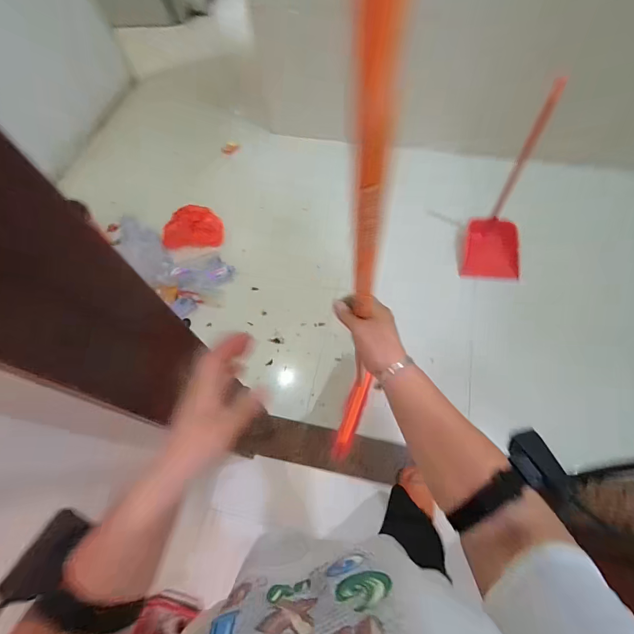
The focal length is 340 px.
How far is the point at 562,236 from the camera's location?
1.223 metres

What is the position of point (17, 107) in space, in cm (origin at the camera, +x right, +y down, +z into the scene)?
(-28.6, -20.0, 34.9)

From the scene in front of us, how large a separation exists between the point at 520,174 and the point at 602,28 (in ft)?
1.495

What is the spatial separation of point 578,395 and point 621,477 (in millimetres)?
242

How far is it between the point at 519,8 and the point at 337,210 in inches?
33.27

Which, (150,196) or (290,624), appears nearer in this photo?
(290,624)

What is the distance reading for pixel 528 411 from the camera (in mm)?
1190

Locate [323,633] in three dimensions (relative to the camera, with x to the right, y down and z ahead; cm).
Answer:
(0.5, 20.1, 21.3)

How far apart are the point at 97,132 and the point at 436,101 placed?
1768 millimetres

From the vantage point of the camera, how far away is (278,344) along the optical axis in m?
1.437

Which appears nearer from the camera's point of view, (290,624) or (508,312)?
(290,624)

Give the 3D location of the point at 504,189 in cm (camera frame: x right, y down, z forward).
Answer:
(77.9, -52.6, 140.7)

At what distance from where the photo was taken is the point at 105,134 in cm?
196.1

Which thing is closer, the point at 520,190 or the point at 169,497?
the point at 169,497

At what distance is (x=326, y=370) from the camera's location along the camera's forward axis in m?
1.384

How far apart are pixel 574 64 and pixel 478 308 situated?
81.4 centimetres

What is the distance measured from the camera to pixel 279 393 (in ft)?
4.524

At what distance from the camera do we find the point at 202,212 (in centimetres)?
170.5

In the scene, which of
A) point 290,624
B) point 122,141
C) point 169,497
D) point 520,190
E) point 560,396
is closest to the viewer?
point 290,624

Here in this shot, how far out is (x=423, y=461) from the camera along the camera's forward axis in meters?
0.361

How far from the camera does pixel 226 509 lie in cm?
117.7

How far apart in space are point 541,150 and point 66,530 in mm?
1569

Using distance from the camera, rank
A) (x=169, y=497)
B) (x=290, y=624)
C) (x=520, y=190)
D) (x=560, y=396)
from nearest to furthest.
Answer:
(x=290, y=624) < (x=169, y=497) < (x=560, y=396) < (x=520, y=190)
